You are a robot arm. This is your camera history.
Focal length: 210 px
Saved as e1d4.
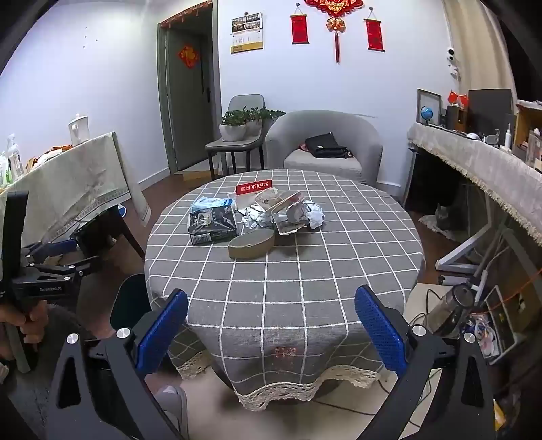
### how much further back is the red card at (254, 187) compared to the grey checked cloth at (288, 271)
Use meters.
0.128

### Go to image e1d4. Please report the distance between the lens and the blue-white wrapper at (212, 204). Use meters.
0.346

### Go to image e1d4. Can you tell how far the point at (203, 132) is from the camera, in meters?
2.694

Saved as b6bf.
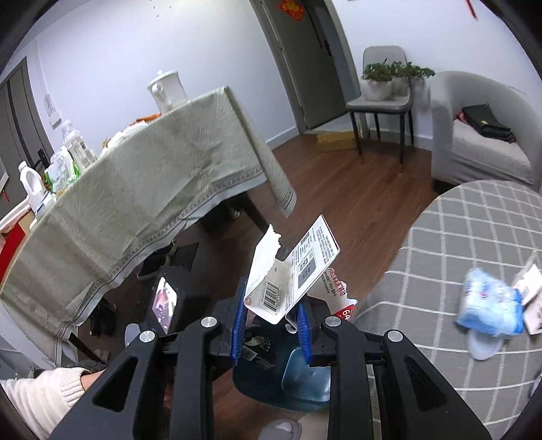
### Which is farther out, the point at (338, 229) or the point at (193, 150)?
point at (338, 229)

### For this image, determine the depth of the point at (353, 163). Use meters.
1.352

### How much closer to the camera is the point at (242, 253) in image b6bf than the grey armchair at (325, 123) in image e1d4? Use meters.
0.416

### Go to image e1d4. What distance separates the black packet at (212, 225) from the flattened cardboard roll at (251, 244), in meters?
0.073

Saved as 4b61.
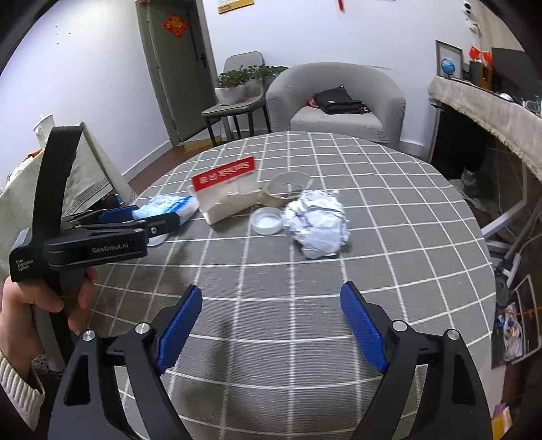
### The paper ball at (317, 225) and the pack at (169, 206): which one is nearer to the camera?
paper ball

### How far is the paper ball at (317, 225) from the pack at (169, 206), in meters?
0.157

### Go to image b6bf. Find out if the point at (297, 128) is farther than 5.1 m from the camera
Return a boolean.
False

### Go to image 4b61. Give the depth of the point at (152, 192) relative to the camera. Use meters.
0.297

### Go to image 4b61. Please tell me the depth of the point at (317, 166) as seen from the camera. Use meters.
0.275

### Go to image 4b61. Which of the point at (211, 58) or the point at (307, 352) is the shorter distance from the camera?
point at (307, 352)

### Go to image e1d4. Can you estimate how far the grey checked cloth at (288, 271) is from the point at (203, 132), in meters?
3.011

